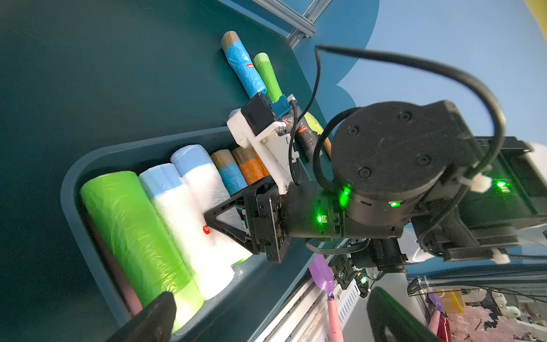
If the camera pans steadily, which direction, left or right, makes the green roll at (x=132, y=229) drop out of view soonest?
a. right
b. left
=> a.
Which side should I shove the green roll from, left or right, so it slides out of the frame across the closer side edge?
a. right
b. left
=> a.
